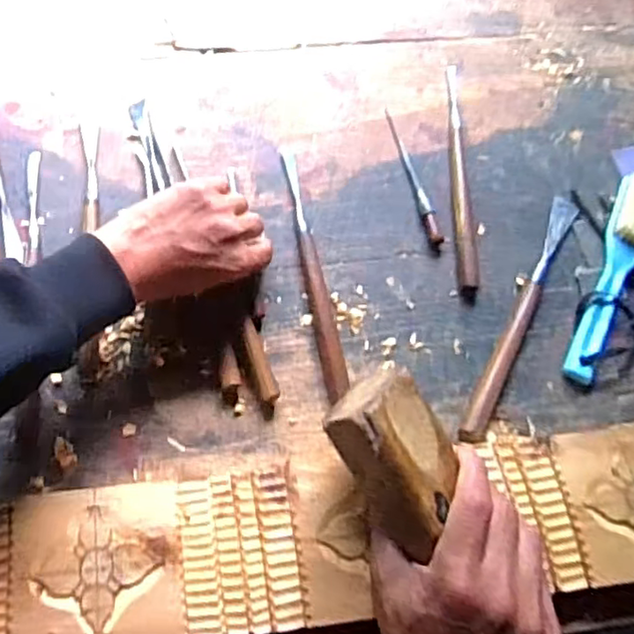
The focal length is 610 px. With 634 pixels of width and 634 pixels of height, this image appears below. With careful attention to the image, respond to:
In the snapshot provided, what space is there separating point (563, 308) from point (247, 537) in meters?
0.350

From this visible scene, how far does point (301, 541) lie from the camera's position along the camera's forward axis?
18.79 inches

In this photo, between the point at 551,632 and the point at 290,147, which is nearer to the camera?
the point at 551,632

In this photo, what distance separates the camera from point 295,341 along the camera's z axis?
0.547 metres

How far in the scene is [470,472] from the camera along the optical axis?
0.454 metres

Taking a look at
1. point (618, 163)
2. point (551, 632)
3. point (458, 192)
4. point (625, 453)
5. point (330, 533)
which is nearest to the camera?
point (551, 632)

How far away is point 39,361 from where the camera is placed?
1.237ft

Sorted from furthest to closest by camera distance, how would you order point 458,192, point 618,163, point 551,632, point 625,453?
point 618,163
point 458,192
point 625,453
point 551,632

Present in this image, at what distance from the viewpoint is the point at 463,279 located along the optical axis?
0.591 m

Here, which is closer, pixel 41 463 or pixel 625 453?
pixel 41 463

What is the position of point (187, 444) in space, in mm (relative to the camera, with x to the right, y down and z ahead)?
(-108, 96, 505)

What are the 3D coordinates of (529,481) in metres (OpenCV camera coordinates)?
(0.149, 0.113, 0.531)

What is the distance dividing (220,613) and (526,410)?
11.61 inches

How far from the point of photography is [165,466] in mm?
495

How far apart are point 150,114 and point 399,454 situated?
15.06 inches

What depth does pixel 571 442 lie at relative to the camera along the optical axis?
0.547 metres

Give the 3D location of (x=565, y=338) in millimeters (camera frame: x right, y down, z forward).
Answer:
(210, 8, 604)

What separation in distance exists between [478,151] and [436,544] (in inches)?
15.10

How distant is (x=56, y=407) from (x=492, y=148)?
0.489m

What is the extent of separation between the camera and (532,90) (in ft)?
2.247

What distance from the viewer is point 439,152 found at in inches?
24.77

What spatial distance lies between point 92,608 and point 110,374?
0.160 m
